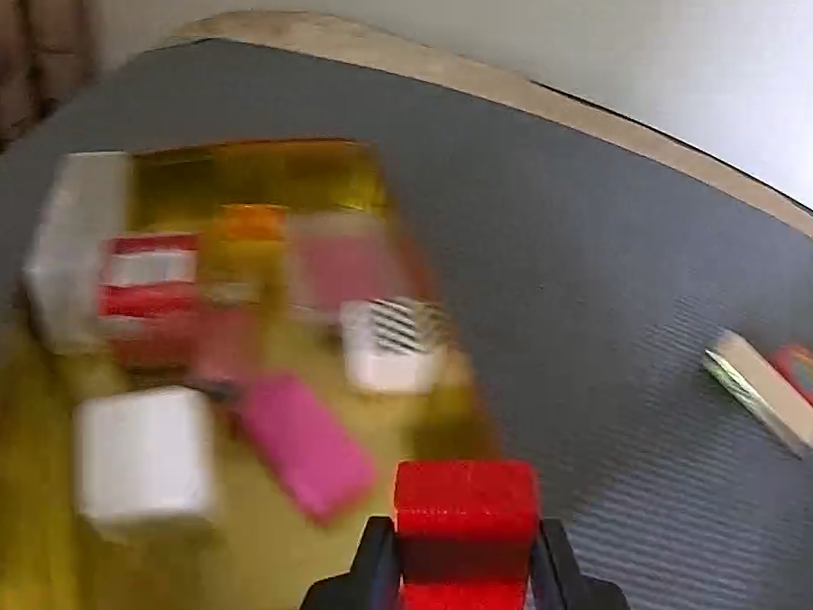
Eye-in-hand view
Would a gripper entering from the left border of the photo reach the red box at 149,272 sooner than one entering from the right border?
a. no
b. yes
Answer: b.
Would cropping away the right half of the photo leave the part of the gold tray at 78,595 in it?
a. yes
b. no
Answer: a.
